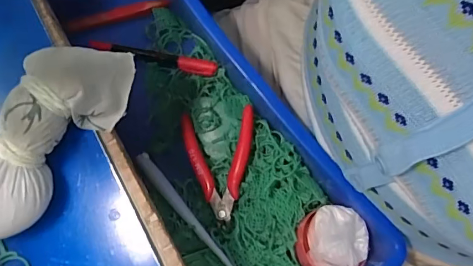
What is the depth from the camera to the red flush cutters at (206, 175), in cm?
41.1
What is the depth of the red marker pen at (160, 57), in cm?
44.3
